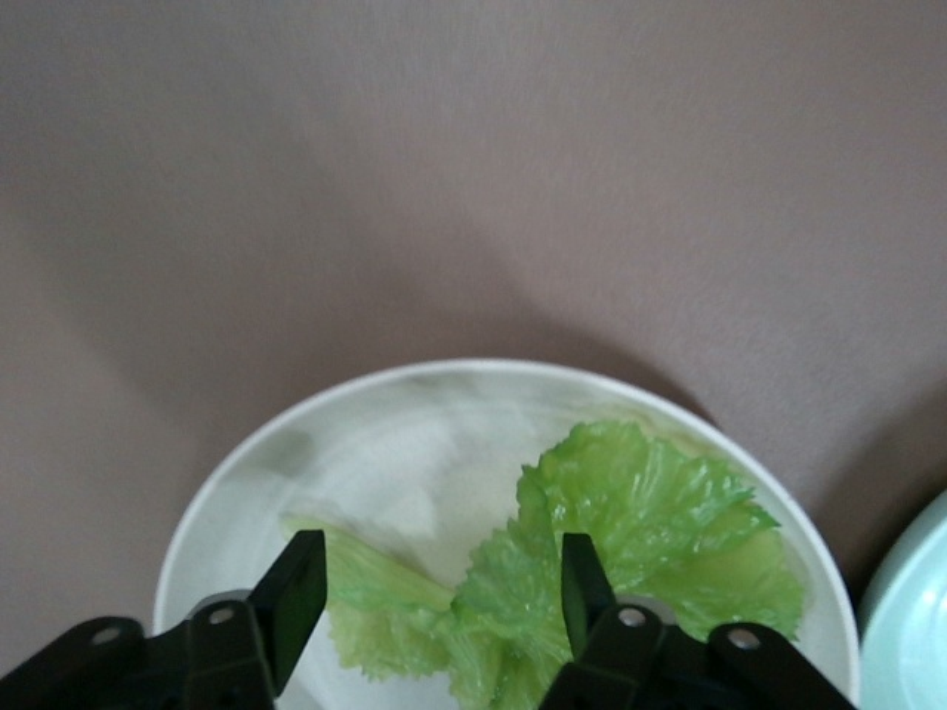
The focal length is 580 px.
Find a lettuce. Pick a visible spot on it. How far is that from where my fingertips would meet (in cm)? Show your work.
Where the fingertips would meet: at (442, 578), depth ≈ 16.4 cm
Lettuce: at (622, 549), depth ≈ 17.1 cm
Forward = object depth - fingertip depth = 17.1 - 16.4 = 0.7 cm
Right of the fingertips ≈ 5.3 cm
Down from the fingertips ≈ -0.6 cm
Straight-line distance = √(forward² + right² + down²) = √(0.7² + 5.3² + (-0.6)²) = 5.4 cm
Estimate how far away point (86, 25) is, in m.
0.174
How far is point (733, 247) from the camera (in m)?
0.173
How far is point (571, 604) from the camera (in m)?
0.141
